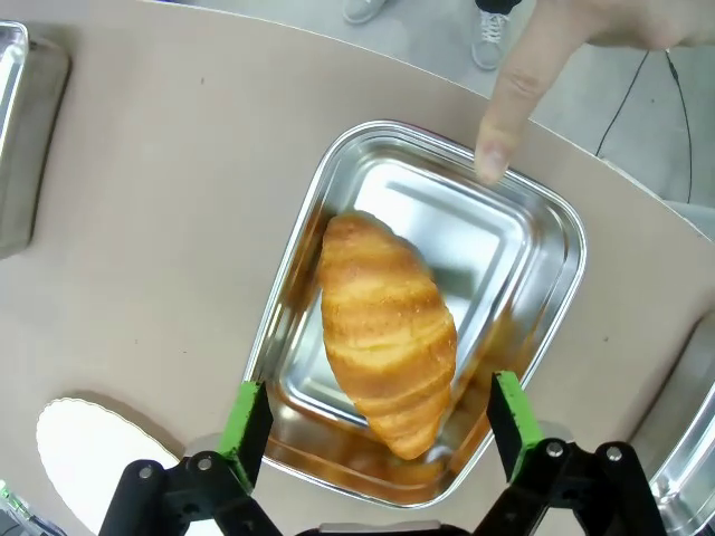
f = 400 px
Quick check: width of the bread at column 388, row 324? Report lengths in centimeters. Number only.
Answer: 6.5
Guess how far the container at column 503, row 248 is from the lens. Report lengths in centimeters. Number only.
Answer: 21.6
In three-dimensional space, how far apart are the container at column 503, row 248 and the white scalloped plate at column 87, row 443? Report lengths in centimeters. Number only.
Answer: 36.7
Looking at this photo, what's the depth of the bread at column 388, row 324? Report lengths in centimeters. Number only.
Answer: 18.8
